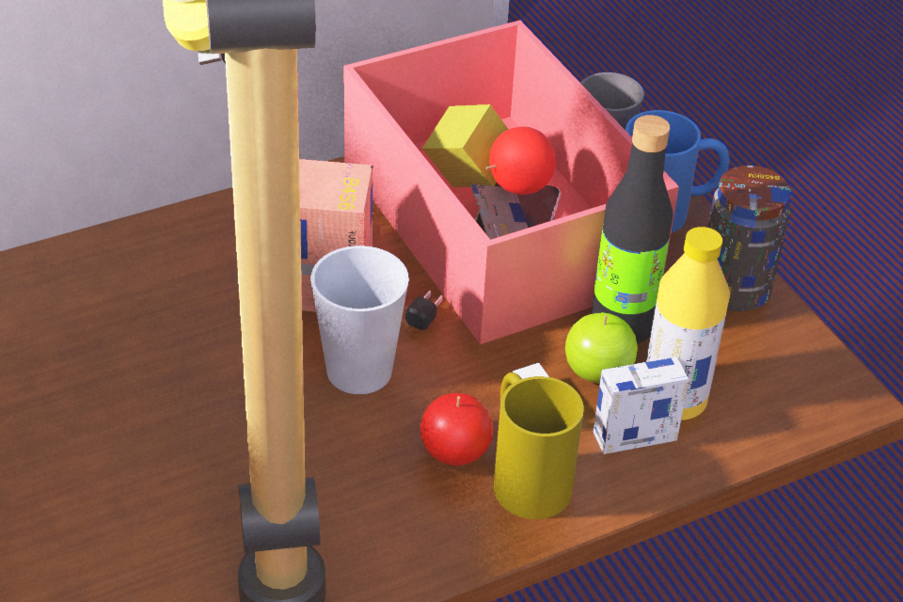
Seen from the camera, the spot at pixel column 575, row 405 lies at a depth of 1.36 m.
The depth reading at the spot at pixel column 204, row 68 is 1.91 m.
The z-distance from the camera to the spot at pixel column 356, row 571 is 1.34 m.
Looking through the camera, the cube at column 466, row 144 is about 1.60 m away.
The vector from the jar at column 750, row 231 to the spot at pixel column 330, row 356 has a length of 0.40 m.
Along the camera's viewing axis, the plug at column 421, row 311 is 1.54 m out.
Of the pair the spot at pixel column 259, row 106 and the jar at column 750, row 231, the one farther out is the jar at column 750, row 231.
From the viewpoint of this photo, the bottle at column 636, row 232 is 1.46 m away.
